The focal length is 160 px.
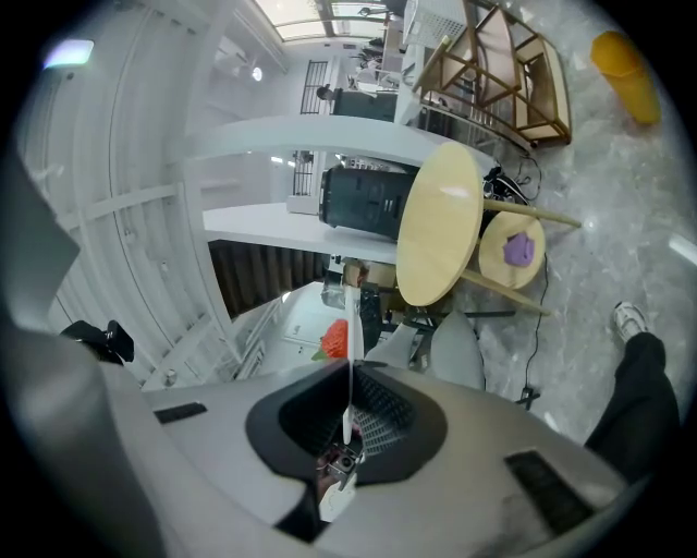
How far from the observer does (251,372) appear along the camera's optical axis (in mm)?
2206

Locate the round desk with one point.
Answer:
(438, 223)

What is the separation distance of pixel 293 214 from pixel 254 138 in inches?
54.69

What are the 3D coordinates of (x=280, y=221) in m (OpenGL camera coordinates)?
(-0.799, 0.608, -1.759)

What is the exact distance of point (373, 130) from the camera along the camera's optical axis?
0.75 meters

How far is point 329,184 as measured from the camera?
1.19 meters

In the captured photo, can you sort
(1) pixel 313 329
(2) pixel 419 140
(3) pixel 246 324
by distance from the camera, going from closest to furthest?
1. (2) pixel 419 140
2. (3) pixel 246 324
3. (1) pixel 313 329

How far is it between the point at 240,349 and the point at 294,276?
1415mm

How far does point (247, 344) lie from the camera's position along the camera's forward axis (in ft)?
7.24

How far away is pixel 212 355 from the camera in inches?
63.52

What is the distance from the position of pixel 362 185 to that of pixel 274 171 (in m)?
4.27

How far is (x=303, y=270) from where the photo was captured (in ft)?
8.75

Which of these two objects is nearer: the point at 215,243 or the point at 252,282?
the point at 215,243

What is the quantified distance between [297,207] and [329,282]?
1.15 metres

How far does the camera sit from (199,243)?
1297mm

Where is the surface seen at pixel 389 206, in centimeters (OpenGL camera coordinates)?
(30.0, 52.9, -120.7)

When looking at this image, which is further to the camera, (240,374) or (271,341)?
(271,341)

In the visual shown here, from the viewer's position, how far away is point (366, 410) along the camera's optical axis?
0.08 m
